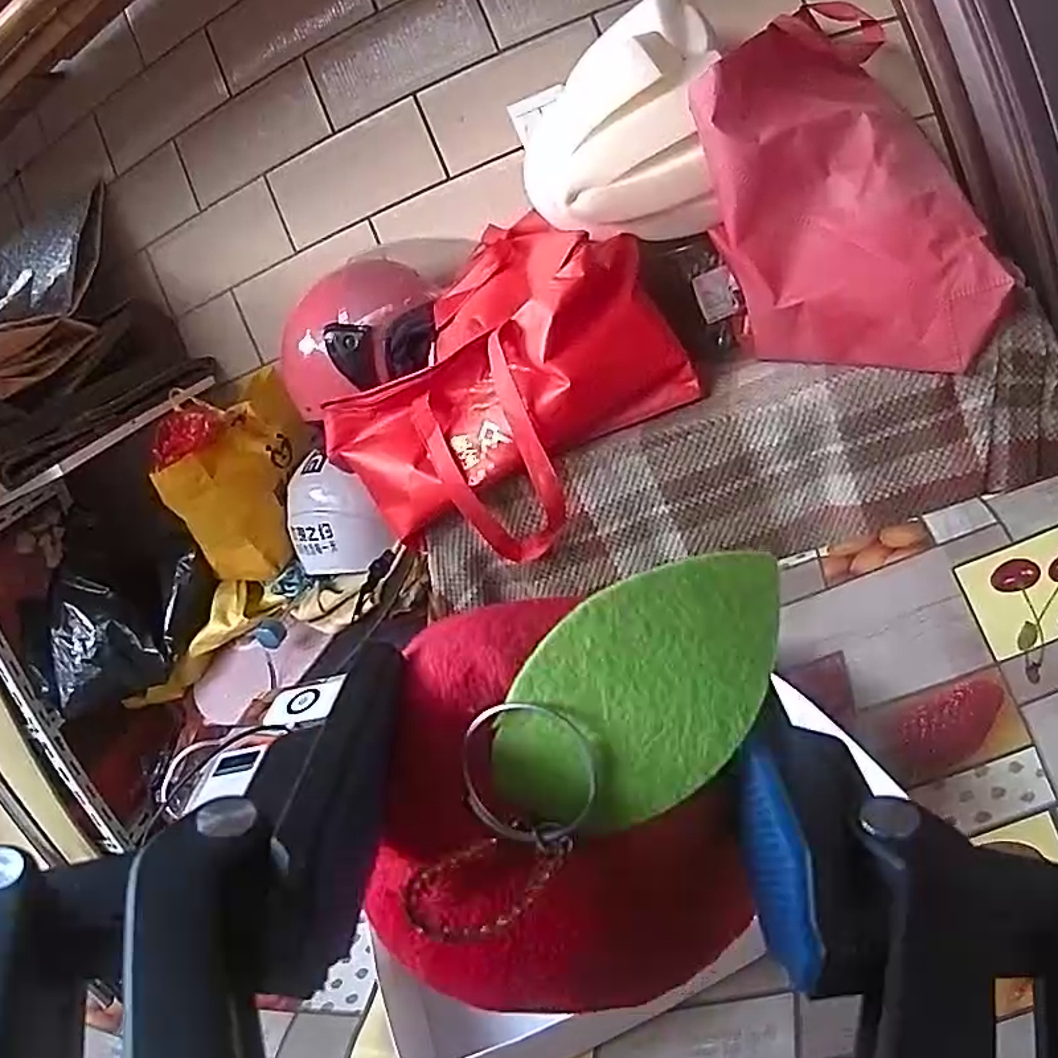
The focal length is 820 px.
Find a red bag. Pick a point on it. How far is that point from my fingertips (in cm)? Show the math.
Where the fingertips would meet: at (566, 676), depth ≈ 12.9 cm
Red bag: at (556, 352), depth ≈ 80.7 cm
Ahead = object depth - fingertip depth = 80.7 - 12.9 = 67.8 cm
Right of the fingertips ≈ -0.5 cm
Down from the fingertips ≈ -13.5 cm
Total distance = √(ahead² + right² + down²) = √(67.8² + (-0.5)² + (-13.5)²) = 69.1 cm
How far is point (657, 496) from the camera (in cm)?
85.0
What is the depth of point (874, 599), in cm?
61.4
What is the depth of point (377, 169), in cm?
112.9
